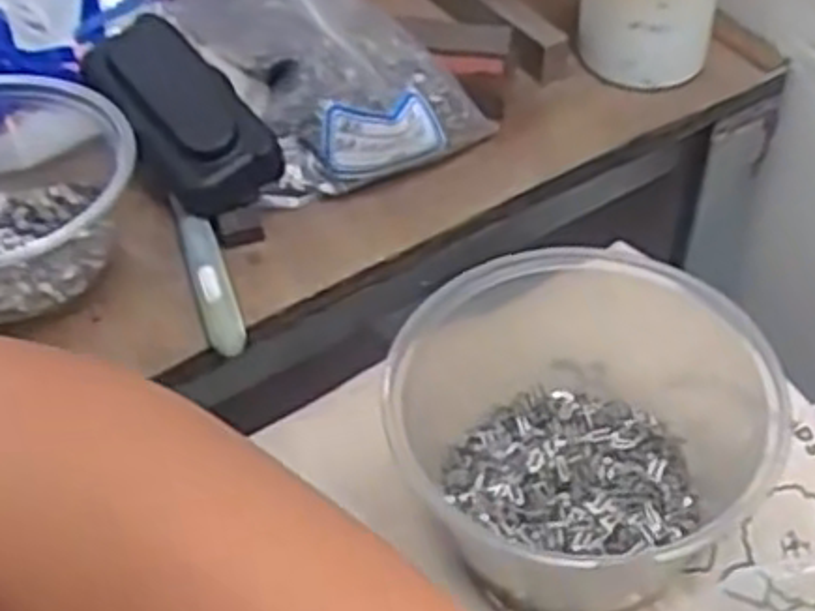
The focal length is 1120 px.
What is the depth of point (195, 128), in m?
0.489
